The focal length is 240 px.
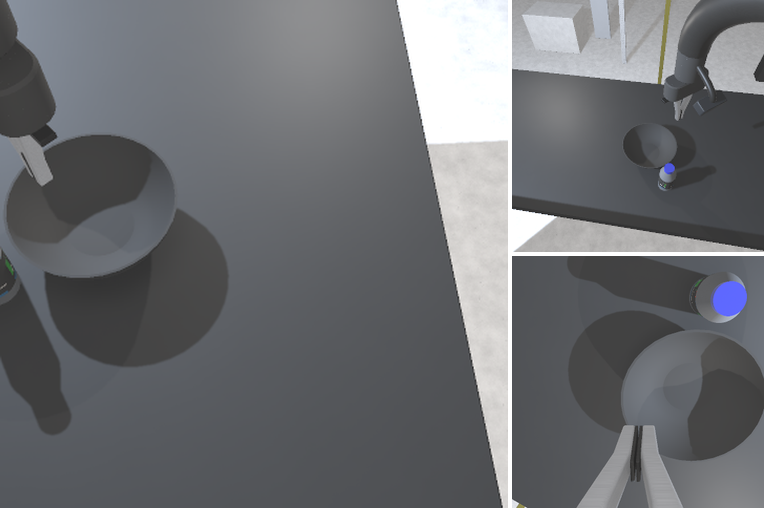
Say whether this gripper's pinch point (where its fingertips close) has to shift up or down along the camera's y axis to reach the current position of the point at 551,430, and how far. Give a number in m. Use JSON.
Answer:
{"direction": "down", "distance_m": 0.049}

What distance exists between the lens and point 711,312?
0.23 meters

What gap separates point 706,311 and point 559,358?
0.23 m

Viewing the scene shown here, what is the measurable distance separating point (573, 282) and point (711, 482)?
15.60 inches

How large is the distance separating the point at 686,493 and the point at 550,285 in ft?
1.35

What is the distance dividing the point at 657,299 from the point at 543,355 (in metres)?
0.19

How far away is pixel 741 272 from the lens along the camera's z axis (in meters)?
0.30

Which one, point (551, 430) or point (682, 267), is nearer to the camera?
point (682, 267)

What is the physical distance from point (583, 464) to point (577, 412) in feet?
0.35

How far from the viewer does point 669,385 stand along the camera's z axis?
0.36 m

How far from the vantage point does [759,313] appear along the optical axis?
31.4cm

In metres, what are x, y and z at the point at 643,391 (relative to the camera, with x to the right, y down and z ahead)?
(0.008, 0.014, 0.351)

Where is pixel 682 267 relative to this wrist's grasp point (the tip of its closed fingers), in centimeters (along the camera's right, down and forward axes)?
(5.7, -18.1, 15.3)

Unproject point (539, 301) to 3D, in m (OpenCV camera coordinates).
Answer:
(-0.136, -0.112, 0.338)

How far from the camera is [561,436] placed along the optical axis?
41.6cm

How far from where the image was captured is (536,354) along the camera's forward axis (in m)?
0.37

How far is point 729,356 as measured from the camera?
0.32m

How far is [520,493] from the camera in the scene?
472mm

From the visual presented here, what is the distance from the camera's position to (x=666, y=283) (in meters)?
0.31

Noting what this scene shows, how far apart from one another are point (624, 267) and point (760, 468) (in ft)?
1.28

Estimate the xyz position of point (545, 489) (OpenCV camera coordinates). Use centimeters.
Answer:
(-17.5, 20.6, 46.3)
